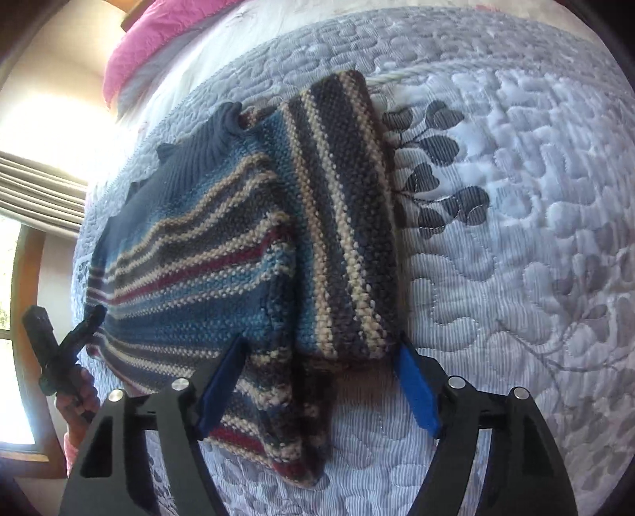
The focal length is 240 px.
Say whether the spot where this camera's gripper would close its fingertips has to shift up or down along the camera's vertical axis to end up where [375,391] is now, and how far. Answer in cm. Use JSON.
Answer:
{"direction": "down", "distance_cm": 2.6}

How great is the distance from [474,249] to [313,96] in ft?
0.412

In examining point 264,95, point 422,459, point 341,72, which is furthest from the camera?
point 264,95

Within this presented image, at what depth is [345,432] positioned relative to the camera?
113 mm

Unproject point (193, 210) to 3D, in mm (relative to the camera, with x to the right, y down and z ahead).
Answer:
(-91, -45, 160)

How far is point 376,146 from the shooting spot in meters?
0.113

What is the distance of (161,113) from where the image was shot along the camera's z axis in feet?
0.978

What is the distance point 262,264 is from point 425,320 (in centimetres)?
8.8

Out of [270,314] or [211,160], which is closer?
[270,314]

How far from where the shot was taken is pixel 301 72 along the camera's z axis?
0.529 ft

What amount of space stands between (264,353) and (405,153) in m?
0.132

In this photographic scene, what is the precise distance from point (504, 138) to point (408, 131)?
0.197 feet

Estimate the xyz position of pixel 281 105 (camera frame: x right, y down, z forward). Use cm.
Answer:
(-2.3, -10.9, 13.4)

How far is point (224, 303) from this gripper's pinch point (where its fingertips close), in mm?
58

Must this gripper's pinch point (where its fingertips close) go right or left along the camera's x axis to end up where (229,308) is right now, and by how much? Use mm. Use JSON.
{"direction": "left", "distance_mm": 51}

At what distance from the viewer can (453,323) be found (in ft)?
0.339

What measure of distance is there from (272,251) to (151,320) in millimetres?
130

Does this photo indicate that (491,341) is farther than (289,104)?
No

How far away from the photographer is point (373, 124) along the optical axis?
115 millimetres

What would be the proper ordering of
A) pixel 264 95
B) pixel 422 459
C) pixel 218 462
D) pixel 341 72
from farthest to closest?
1. pixel 264 95
2. pixel 218 462
3. pixel 341 72
4. pixel 422 459

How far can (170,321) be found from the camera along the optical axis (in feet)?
0.499

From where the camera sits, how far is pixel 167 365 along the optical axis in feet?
0.504

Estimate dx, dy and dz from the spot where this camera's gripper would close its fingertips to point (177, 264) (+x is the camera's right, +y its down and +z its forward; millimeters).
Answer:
(-102, -41, 26)

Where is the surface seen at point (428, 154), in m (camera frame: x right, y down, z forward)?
(0.064, -0.067, 0.117)

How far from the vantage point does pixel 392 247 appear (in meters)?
0.108

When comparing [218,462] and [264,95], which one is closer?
[218,462]

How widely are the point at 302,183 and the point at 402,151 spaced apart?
0.205ft
